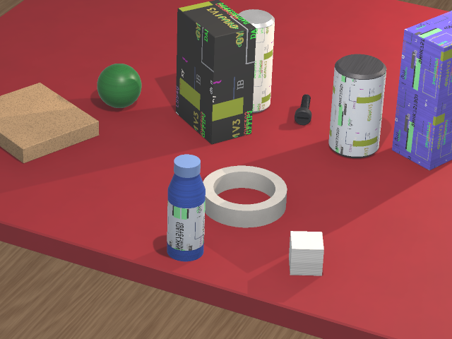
what depth is the ball at pixel (119, 85) at -> approximately 1.99 metres
Find the distance between the surface at (188, 39) and the camera. -> approximately 1.94 metres
Measure the surface at (426, 35) to the ball at pixel (119, 85), straight line. -> approximately 0.42 metres
Could you estimate how far the surface at (426, 35) is from the camera? -> approximately 1.85 metres
Find the distance between the bolt at pixel (304, 111) and the camera. -> approximately 1.99 metres
Depth of the box at pixel (41, 123) from the viewer? -> approximately 1.94 metres
Of the surface at (231, 211) and the surface at (200, 308), which one is farther from the camera? -> the surface at (200, 308)
